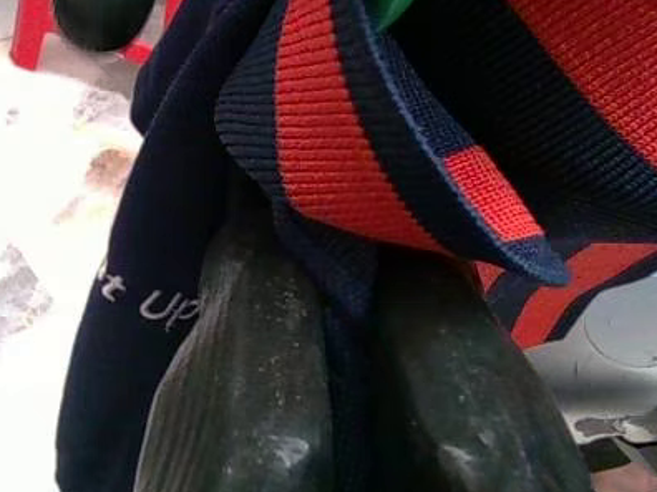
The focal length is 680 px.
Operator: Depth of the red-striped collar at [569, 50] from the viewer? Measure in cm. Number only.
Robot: 6.4
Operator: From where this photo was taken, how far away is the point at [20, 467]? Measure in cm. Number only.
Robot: 79.4
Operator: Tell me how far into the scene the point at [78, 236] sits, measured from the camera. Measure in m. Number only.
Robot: 0.987
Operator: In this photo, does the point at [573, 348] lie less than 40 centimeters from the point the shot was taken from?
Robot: Yes.
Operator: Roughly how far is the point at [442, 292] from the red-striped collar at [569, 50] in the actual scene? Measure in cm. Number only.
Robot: 2.6
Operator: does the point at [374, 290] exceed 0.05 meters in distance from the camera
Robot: Yes.
